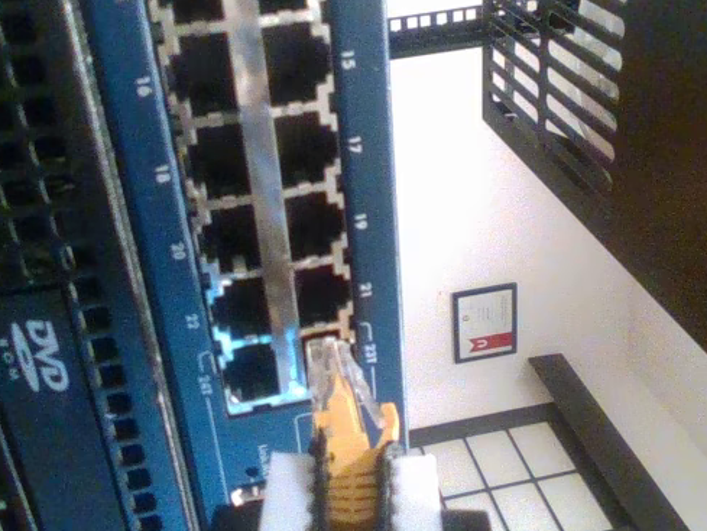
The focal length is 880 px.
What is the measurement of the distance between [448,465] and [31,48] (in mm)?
4370

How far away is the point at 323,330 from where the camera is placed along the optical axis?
0.16m

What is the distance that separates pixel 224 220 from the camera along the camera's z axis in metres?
0.14

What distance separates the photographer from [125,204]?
135mm

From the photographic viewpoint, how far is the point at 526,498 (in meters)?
4.04

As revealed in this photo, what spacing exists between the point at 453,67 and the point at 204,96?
3239mm

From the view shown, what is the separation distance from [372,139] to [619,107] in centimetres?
27.7

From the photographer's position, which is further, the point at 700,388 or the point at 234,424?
the point at 700,388

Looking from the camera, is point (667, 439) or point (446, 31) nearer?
point (446, 31)

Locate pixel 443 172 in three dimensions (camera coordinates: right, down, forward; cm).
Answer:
(36.9, -38.1, 363.0)

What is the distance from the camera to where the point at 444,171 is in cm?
363.2

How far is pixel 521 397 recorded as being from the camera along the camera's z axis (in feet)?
15.20

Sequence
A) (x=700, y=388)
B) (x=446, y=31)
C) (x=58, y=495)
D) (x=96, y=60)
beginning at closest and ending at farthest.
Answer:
1. (x=96, y=60)
2. (x=58, y=495)
3. (x=446, y=31)
4. (x=700, y=388)

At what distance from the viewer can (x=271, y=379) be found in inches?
6.35

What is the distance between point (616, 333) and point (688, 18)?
14.286 ft

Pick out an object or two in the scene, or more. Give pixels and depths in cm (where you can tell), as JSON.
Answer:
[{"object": "drive face marked DVD", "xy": [33, 352], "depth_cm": 13.5}, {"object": "orange-yellow cable", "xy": [350, 482]}]

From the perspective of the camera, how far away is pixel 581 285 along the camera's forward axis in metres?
4.26

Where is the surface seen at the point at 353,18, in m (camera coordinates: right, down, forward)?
(0.000, -0.037, 0.132)
